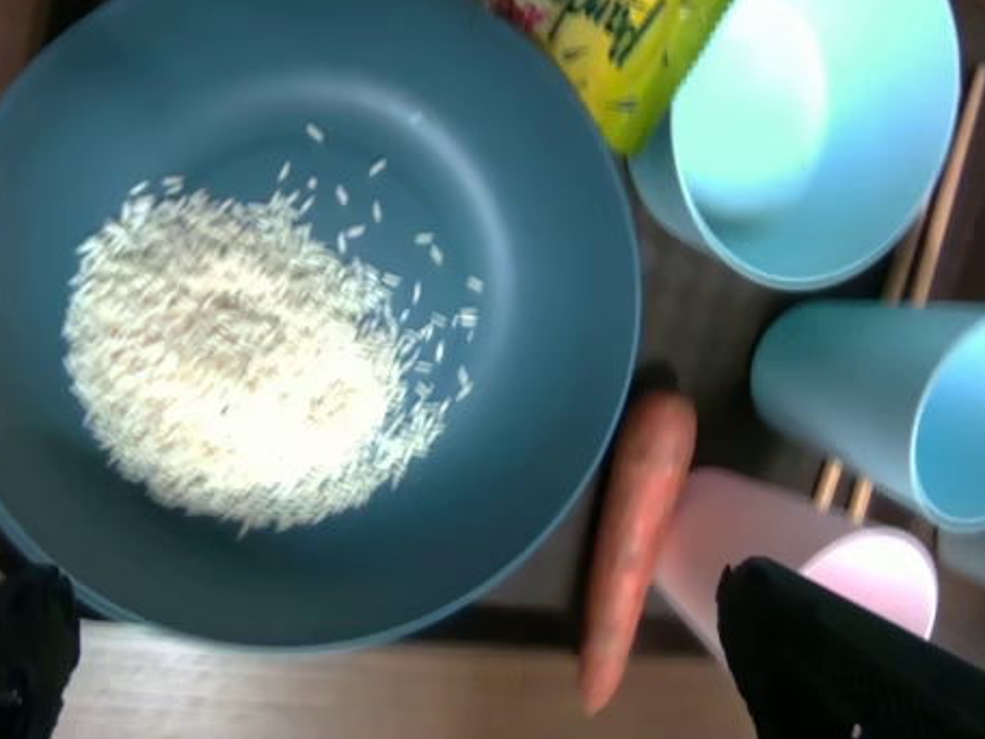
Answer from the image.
Question: After a quarter turn to the left, which edge would the carrot be closer to, the top or bottom?
a) top
b) bottom
Answer: a

Question: Ignoring the half of the frame that the carrot is in, which half remains to look at, left or right?
a) right
b) left
Answer: b

Question: Turning the photo 90 degrees so its right edge becomes the bottom, would the yellow-green snack packet @ (x=625, y=18) be above or below the gripper?
a) above
b) below
Answer: b

